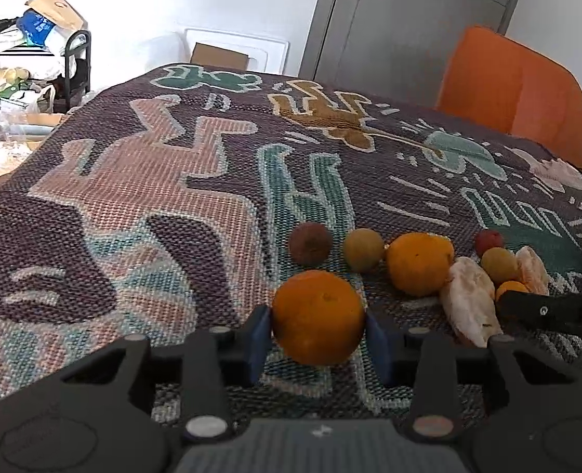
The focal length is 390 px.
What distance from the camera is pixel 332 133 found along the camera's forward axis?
0.374 m

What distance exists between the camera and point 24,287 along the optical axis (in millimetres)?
168

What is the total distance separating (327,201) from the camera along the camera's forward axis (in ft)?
0.916

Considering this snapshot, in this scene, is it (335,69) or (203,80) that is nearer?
(203,80)

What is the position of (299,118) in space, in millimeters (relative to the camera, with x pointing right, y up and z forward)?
(7, 122, 387)

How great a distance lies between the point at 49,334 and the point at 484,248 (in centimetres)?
28.7

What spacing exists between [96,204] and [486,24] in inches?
73.51

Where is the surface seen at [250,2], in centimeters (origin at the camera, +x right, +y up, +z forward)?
(-19.0, 98.3, 141.8)

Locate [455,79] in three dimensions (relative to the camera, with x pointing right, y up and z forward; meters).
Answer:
(0.327, 0.315, 0.678)

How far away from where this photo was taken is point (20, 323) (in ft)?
0.500

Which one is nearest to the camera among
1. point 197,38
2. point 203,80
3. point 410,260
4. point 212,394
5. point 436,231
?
point 212,394

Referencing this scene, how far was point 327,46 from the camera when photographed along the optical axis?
154.4 cm

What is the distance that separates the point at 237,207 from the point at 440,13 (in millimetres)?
1681

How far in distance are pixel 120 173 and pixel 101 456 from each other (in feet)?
0.783

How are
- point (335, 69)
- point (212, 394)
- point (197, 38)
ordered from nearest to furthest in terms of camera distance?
point (212, 394), point (197, 38), point (335, 69)

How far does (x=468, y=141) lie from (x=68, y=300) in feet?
1.495

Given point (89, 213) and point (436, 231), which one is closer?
point (89, 213)

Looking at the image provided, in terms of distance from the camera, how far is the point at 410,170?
13.84 inches

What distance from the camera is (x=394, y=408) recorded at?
165 mm

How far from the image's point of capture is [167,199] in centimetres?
24.3

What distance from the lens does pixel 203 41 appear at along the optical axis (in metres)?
1.501

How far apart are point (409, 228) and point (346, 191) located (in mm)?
57

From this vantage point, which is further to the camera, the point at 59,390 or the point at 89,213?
the point at 89,213
